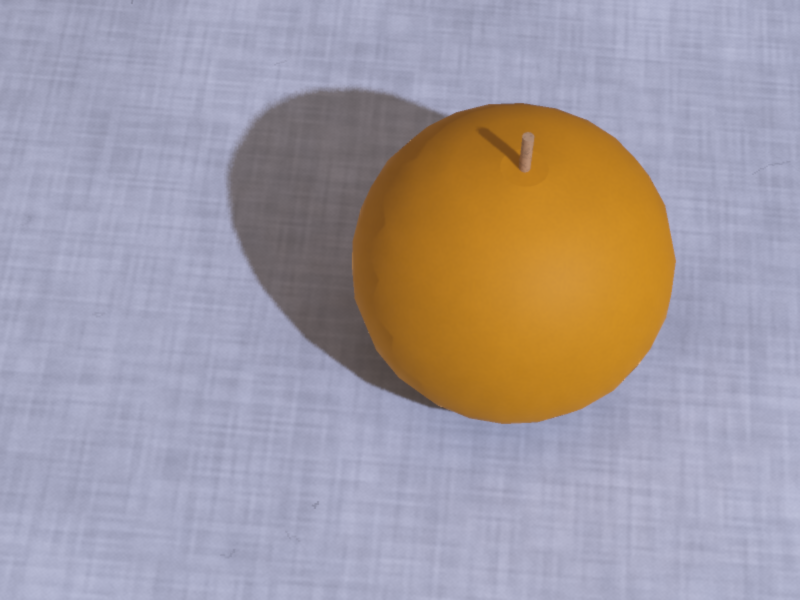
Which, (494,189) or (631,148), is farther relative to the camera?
(631,148)

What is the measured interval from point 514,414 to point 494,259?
0.040 meters

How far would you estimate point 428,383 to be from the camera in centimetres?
48.2

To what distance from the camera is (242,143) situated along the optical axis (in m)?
0.560

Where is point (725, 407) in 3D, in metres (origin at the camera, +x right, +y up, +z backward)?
(0.076, -0.025, -0.517)

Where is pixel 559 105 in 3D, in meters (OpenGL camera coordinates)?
(0.041, 0.050, -0.572)

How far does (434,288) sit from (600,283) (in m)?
0.035

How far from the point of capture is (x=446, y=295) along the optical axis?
466 millimetres

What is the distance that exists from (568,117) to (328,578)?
11.5 centimetres

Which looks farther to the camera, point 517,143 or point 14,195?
point 14,195

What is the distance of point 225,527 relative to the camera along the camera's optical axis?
1.618 feet

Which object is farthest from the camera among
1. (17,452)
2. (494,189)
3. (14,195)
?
(14,195)

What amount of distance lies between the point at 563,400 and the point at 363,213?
61 mm

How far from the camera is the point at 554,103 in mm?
572

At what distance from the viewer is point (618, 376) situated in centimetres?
48.5

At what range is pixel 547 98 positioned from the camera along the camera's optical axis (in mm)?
573

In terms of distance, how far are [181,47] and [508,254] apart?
0.500 ft

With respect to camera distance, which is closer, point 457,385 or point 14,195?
point 457,385

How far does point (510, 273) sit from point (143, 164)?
0.429 feet

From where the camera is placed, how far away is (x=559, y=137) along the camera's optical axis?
479 mm

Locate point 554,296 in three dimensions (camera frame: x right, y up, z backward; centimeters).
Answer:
(3.3, 0.1, -46.4)

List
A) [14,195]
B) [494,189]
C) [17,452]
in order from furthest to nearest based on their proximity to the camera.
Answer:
1. [14,195]
2. [17,452]
3. [494,189]

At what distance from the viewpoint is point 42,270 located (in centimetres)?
53.4
